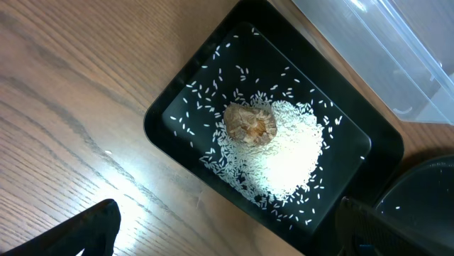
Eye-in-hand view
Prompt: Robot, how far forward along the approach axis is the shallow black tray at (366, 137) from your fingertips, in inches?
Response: Approximately 8.3 in.

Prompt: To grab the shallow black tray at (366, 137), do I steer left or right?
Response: Looks like right.

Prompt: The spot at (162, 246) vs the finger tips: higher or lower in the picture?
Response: The spot at (162, 246) is lower in the picture.

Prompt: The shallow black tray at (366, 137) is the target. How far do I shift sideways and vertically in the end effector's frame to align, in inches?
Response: It's 7.5 in to the right and 3.1 in down in the gripper's frame.

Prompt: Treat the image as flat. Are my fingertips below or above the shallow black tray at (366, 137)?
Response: The fingertips appear below the shallow black tray at (366, 137) in the image.

